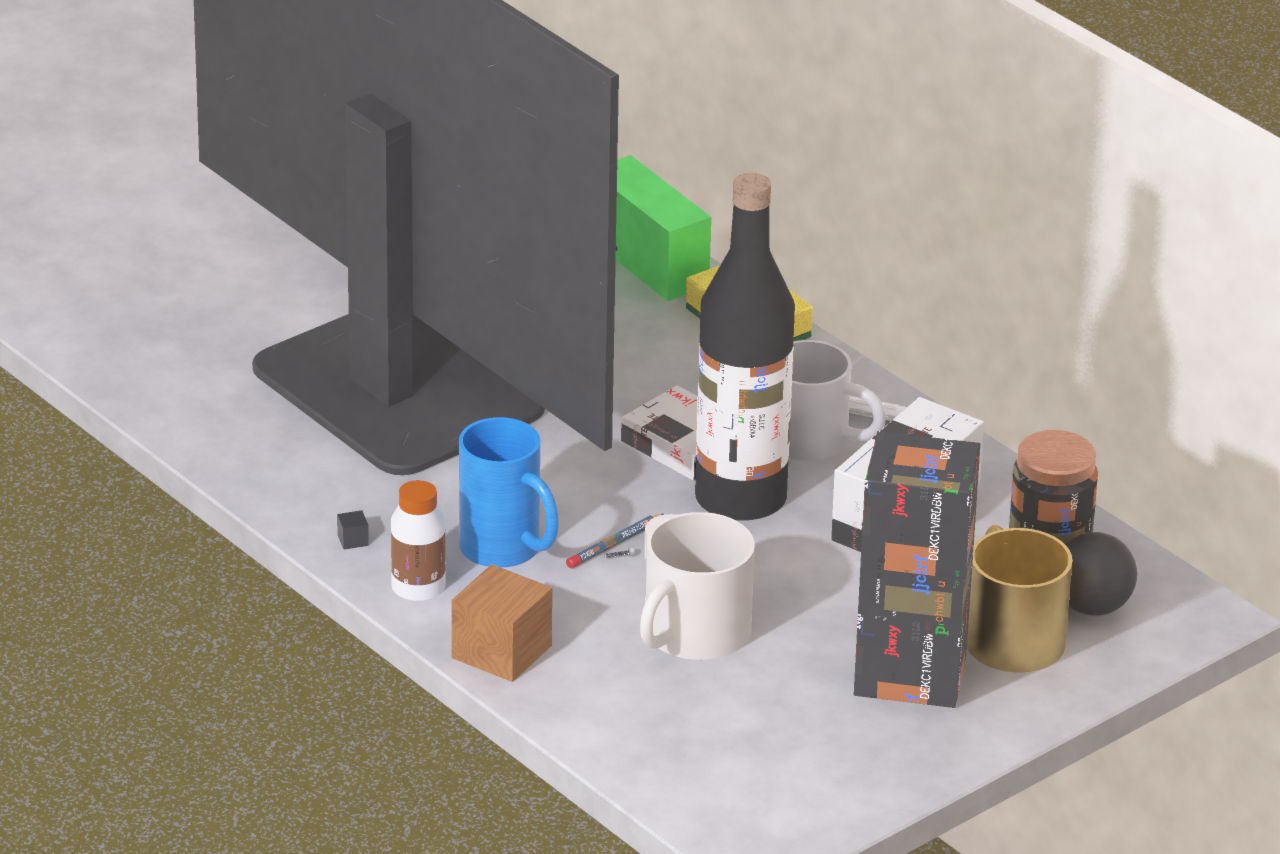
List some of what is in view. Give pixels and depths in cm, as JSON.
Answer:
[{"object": "ball", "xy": [1100, 573], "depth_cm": 408.1}, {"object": "bottle", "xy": [418, 543], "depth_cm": 409.2}]

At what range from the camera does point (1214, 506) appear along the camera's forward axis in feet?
15.408

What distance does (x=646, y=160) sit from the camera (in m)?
5.203

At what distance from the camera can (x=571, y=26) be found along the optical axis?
17.129 feet

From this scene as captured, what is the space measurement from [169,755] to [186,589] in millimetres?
290

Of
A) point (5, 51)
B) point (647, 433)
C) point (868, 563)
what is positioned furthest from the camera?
point (5, 51)

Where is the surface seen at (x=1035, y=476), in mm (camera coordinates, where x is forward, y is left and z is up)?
(4111, -315, -39)

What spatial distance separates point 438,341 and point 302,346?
4.58 inches

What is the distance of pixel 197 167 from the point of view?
183.60 inches

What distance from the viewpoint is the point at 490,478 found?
4.114m

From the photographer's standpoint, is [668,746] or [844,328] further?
[844,328]

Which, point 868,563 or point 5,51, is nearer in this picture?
point 868,563

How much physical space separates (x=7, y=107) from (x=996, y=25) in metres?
0.910

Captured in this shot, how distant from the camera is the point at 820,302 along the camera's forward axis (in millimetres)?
5058

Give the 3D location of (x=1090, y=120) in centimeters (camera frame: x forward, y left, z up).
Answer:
(463.7, -40.5, 27.5)

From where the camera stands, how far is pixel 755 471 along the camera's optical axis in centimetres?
419.8

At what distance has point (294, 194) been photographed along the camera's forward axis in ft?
14.391

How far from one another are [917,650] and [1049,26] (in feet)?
2.776
